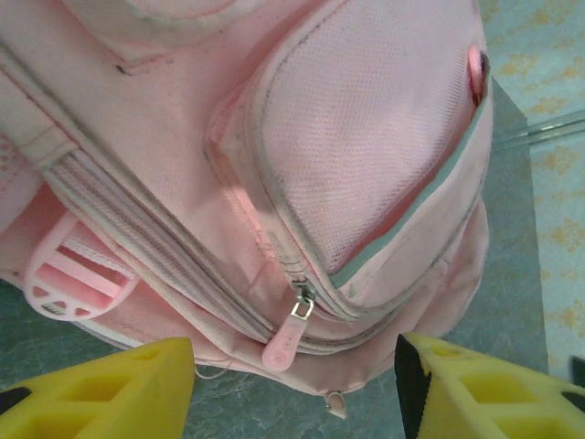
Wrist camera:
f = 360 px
1. How far apart, point to point, are the point at column 539, row 296 and the point at column 91, row 180, in cm? Leave out the unit.
66.8
2. Is the point at column 91, row 180 farther from the camera than the point at column 325, row 142? Return a boolean.
False
3. Which one's nearer, the point at column 539, row 296 or the point at column 344, row 356?
point at column 344, row 356
4. What distance separates the point at column 410, row 117 from the camera, in cm? Leave out the unit.
16.9
5. what depth is the point at column 190, row 84 at
Answer in cm. Leave out the unit.
12.5
